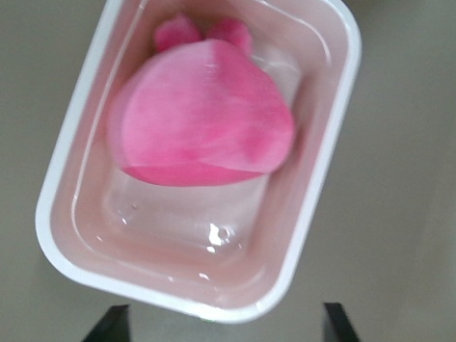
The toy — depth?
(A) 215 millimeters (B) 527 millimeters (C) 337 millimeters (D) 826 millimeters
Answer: C
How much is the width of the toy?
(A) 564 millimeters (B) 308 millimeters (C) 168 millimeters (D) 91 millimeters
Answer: C
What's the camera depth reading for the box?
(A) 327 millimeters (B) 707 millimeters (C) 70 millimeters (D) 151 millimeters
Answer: A
